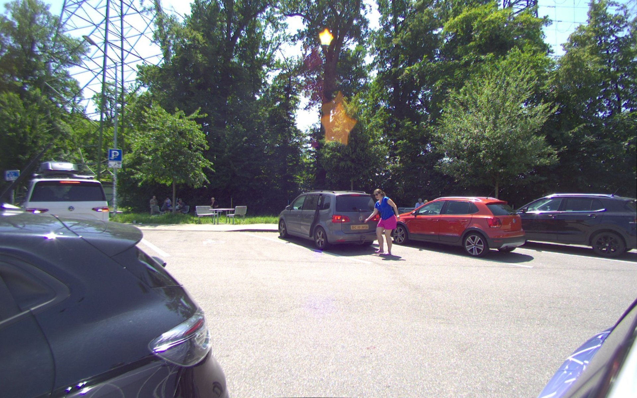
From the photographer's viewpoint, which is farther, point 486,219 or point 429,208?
point 429,208

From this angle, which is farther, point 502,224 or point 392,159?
point 392,159

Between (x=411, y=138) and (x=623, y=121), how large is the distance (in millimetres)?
12452

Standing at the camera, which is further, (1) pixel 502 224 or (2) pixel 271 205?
(2) pixel 271 205

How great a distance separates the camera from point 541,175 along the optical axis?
57.7 feet

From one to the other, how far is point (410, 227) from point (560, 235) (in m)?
4.02

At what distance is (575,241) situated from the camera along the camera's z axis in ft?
29.7

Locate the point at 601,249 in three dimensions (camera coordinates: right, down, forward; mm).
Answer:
(7429, 1360, 8511)

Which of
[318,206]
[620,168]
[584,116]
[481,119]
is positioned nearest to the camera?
[318,206]

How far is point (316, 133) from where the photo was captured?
28.5 m

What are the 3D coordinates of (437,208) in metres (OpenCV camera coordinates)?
(3.79, 0.39, 10.11)

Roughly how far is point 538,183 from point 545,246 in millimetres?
12119

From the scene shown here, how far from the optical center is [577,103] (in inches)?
843

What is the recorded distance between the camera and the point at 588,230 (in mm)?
8725

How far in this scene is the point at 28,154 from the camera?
25730 millimetres

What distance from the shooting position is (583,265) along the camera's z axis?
7126 millimetres

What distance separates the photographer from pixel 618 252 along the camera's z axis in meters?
8.25

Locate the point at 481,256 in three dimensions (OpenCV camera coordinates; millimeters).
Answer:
(4162, 1460, 8190)

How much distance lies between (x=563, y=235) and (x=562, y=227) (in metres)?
0.24

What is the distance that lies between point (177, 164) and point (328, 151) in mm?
8209

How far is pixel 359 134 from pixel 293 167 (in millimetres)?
12362

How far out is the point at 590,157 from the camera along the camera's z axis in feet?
62.5

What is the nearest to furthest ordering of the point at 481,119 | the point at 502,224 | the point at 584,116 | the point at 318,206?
1. the point at 502,224
2. the point at 318,206
3. the point at 481,119
4. the point at 584,116
